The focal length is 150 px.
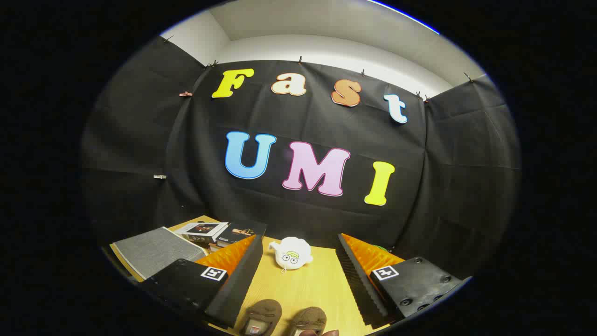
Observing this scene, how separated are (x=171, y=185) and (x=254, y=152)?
2.395 feet

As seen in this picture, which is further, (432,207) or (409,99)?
(409,99)

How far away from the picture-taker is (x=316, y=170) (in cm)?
89.5

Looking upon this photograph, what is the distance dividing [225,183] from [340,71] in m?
1.242

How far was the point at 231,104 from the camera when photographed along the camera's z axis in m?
0.895

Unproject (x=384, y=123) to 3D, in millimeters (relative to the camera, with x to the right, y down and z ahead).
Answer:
(555, -399, 897)

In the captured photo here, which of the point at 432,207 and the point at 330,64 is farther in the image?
the point at 330,64

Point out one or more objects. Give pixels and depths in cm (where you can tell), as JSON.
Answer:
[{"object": "grey box", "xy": [154, 251]}, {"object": "white plush toy", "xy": [291, 253], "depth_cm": 52.0}, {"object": "wooden table", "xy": [308, 284], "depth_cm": 41.4}]

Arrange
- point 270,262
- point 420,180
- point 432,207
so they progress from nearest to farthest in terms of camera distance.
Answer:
point 270,262 < point 432,207 < point 420,180

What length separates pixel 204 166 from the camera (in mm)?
863

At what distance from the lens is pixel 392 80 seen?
0.899m

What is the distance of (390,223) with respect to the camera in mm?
891

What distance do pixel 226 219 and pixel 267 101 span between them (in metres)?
0.936

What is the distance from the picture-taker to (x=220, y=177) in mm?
895

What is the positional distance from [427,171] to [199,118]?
1.730m

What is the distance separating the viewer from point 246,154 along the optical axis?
2.950 ft

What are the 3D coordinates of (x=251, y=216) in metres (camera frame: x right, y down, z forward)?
(-0.331, 0.307, 0.898)

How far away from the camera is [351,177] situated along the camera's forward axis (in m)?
0.894
